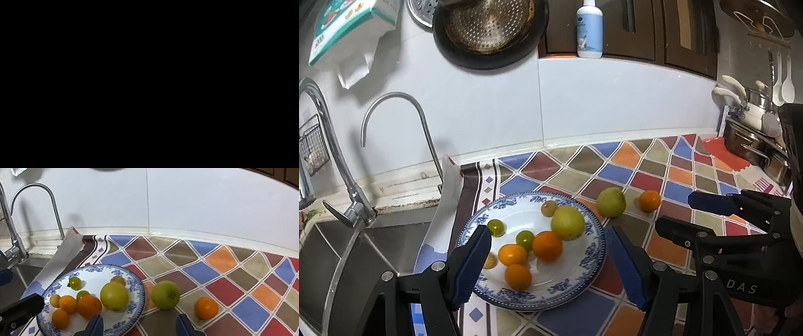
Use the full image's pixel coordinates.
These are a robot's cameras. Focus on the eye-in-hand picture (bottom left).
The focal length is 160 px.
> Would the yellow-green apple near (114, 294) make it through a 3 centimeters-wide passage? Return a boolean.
false
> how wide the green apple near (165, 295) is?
4.9 centimeters
